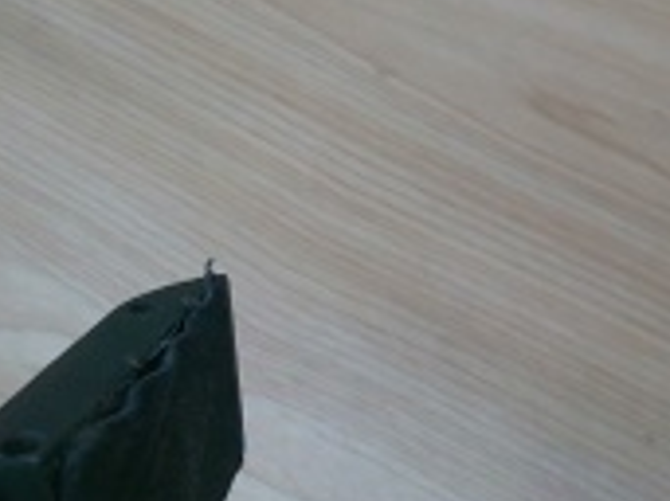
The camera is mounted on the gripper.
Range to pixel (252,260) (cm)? 18.2 cm
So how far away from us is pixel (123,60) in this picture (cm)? 21.9 cm
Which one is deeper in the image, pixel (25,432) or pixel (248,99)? Pixel (248,99)
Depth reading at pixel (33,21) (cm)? 23.0 cm
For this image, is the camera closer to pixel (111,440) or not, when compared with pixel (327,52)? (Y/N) Y
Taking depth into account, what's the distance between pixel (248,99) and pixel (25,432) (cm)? 14.7 cm
